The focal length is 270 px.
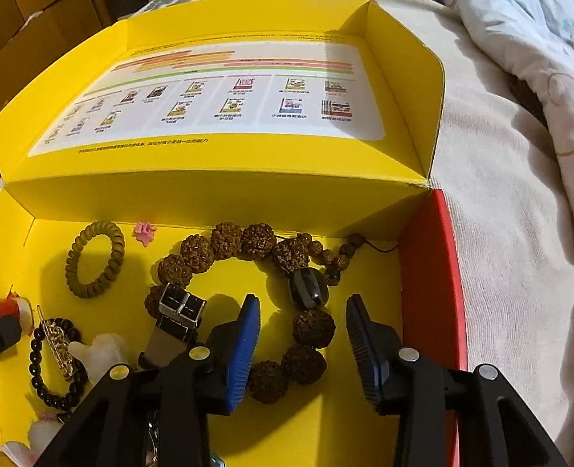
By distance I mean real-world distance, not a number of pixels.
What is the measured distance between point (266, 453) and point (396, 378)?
0.286 feet

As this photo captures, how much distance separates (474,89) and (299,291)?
27.4cm

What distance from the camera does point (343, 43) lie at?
0.764 ft

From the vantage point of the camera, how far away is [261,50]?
0.216m

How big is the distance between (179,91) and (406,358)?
21.0 centimetres

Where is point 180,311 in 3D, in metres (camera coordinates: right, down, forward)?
(-0.048, 0.035, 0.114)

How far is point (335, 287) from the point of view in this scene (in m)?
0.147

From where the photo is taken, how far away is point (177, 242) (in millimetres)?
164

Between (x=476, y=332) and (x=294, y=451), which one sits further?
(x=476, y=332)

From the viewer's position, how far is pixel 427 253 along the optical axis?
0.385ft

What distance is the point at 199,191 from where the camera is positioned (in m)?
0.137

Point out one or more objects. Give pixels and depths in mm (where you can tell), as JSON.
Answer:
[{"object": "yellow box", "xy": [349, 459], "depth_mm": 101}, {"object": "gold hair clip", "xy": [55, 340]}, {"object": "watch strap", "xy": [178, 309], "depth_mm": 115}, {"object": "brown knobbly bead bracelet", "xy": [229, 237]}, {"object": "box lid", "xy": [215, 95], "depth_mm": 164}, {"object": "quilt", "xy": [572, 170]}]

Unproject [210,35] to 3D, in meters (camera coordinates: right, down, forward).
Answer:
(-0.097, -0.241, 0.265)

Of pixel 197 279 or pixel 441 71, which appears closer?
pixel 441 71

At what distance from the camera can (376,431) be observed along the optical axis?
0.353 ft

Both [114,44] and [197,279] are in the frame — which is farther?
[114,44]

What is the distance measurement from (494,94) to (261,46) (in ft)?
0.875

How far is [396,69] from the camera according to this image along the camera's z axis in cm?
15.2
